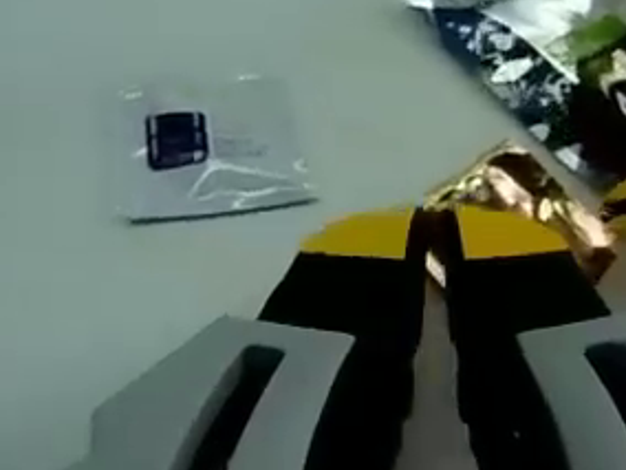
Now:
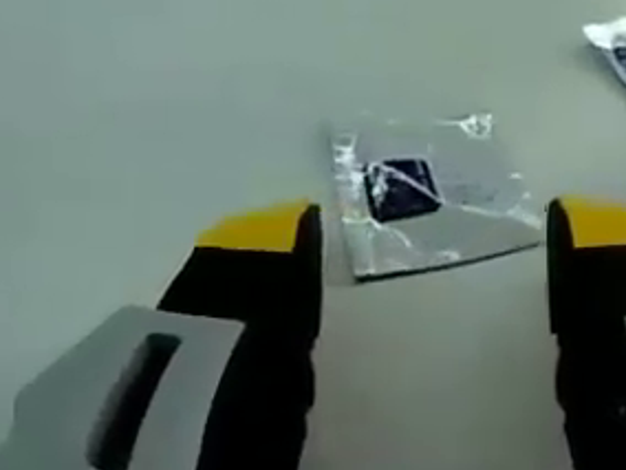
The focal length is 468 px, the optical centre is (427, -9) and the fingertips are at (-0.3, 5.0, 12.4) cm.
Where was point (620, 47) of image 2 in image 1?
[443, 7]
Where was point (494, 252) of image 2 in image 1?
[269, 205]
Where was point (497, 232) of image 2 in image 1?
[266, 185]
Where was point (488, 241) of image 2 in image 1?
[258, 193]
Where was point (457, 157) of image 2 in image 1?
[237, 113]
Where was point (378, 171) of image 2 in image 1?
[160, 123]
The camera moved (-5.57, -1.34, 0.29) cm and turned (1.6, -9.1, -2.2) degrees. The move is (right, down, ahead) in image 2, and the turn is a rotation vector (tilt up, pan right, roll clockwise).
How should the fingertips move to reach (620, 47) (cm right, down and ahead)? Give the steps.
Same point in image 1: (443, 7)
Lens distortion: too large to triangulate
Estimated depth ≈ 23.1 cm
Right of the camera ≈ 10.2 cm
Down from the camera ≈ 3.0 cm
Offset = (right, down, depth) − fingertips = (10.2, 3.0, 23.1) − (-0.3, 5.0, 12.4) = (10.5, -2.0, 10.7) cm
Between the fingers? no
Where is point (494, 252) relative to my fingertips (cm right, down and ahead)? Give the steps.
Same point in image 1: (269, 205)
Lens distortion: too large to triangulate
Estimated depth ≈ 13.1 cm
Right of the camera ≈ 2.1 cm
Down from the camera ≈ 8.3 cm
Offset = (right, down, depth) − fingertips = (2.1, 8.3, 13.1) − (-0.3, 5.0, 12.4) = (2.4, 3.3, 0.7) cm
Between the fingers? no
